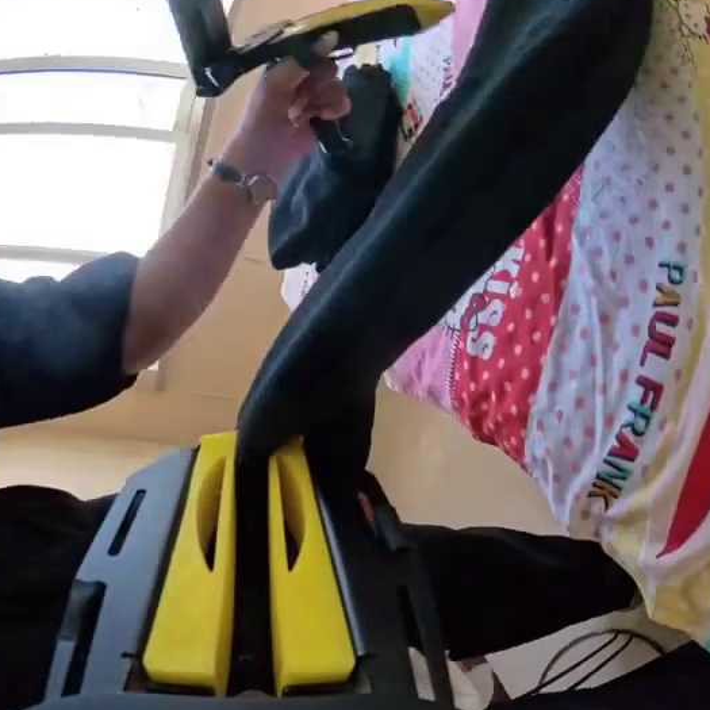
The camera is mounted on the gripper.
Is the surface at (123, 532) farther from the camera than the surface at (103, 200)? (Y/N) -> N
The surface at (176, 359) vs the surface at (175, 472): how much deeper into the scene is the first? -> 1256 mm
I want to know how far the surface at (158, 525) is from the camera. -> 70 mm
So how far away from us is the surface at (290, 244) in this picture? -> 596 mm
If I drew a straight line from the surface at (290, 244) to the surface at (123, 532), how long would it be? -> 572 mm
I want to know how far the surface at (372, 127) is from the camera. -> 486 mm
